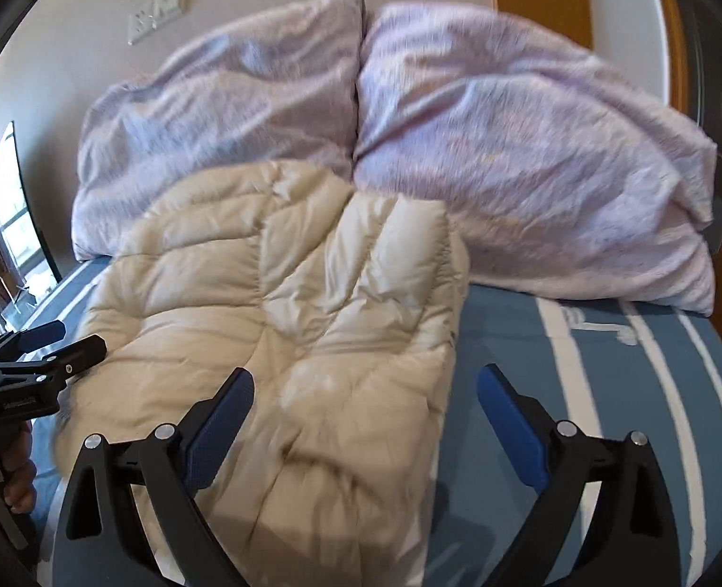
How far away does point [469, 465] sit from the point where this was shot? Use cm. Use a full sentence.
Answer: From the viewpoint of this photo, point [469, 465] is 15.0cm away.
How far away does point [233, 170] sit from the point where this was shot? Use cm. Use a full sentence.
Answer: From the viewpoint of this photo, point [233, 170] is 21.4cm away.
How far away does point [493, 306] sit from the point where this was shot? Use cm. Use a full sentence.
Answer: From the viewpoint of this photo, point [493, 306] is 26.6cm away.
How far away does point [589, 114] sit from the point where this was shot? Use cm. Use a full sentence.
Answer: From the viewpoint of this photo, point [589, 114] is 17.3cm away.
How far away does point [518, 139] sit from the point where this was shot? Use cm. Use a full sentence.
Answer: From the viewpoint of this photo, point [518, 139] is 21.1cm away.
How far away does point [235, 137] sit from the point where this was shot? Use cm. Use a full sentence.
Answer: From the viewpoint of this photo, point [235, 137] is 28.2cm away.
